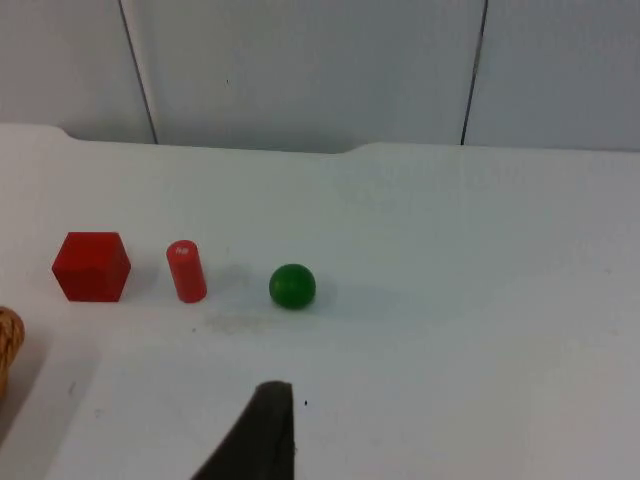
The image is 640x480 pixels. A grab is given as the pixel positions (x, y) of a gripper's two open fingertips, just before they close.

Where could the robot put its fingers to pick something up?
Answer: [[260, 299], [325, 293]]

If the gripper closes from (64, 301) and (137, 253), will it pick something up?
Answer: Yes

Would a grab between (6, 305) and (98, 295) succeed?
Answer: No

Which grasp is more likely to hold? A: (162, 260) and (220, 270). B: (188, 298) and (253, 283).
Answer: A

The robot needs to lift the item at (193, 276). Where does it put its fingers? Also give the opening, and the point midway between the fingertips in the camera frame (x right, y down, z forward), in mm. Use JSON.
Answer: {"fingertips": [[160, 279], [213, 265]], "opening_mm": 50, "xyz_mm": [-125, 15, 581]}

